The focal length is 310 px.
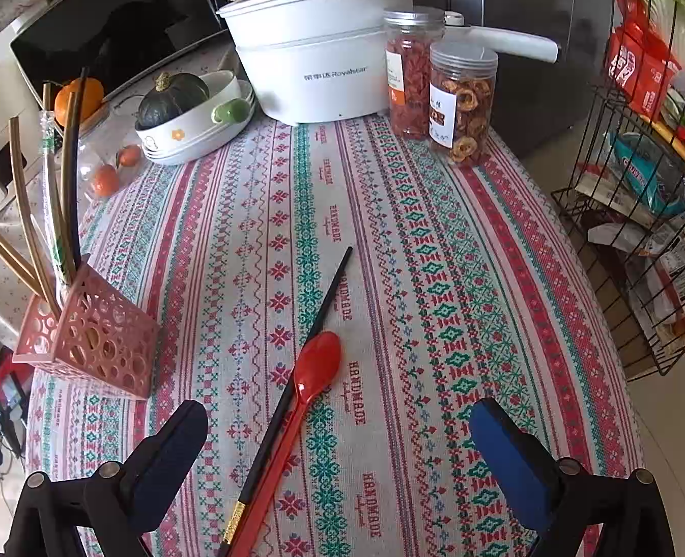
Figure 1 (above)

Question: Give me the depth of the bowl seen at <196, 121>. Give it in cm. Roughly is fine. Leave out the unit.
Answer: 31

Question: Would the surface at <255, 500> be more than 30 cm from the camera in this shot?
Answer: No.

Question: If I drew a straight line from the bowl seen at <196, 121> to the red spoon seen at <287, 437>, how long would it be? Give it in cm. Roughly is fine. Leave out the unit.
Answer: 34

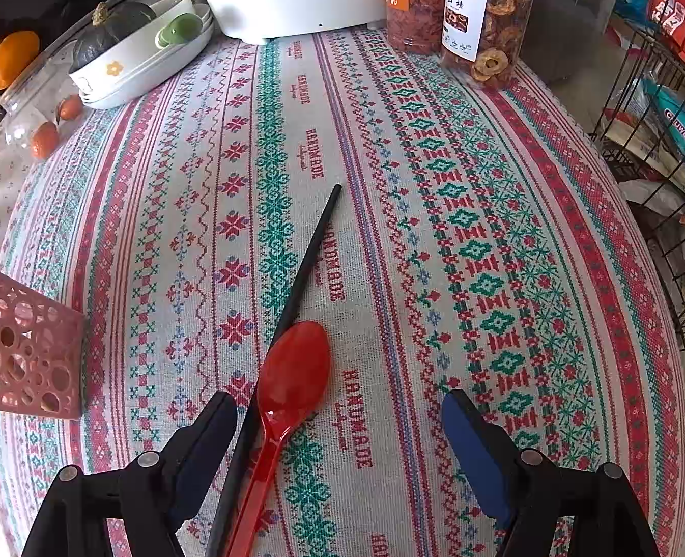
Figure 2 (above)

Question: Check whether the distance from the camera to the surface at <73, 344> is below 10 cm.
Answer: No.

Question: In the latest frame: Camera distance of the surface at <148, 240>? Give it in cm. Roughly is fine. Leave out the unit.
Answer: 16

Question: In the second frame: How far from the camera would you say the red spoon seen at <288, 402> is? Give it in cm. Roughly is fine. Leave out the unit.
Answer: 11

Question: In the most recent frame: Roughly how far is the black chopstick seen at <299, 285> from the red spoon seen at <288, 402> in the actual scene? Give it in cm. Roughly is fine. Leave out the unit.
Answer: 5

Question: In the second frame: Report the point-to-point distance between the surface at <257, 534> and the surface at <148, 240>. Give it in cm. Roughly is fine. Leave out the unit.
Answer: 17

